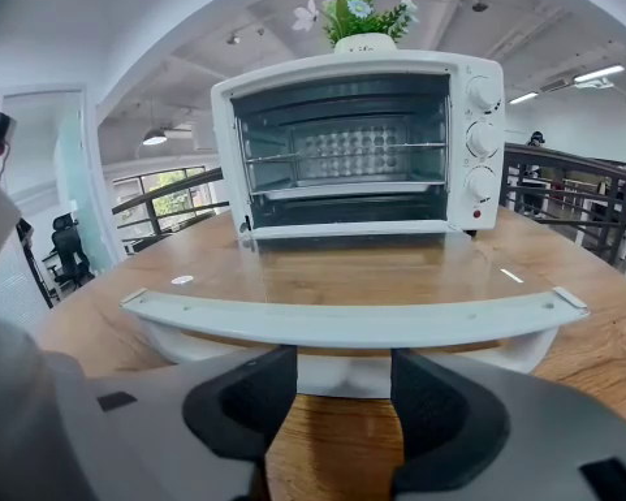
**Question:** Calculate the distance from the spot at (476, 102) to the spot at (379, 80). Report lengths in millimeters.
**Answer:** 139

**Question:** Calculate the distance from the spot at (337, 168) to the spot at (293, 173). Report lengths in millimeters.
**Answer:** 118

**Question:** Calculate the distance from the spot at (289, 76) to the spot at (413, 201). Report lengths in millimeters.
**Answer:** 273

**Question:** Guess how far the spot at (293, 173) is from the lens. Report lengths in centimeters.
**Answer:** 50.8

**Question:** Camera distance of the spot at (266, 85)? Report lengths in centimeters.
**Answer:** 23.6

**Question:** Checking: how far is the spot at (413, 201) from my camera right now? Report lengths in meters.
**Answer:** 0.306

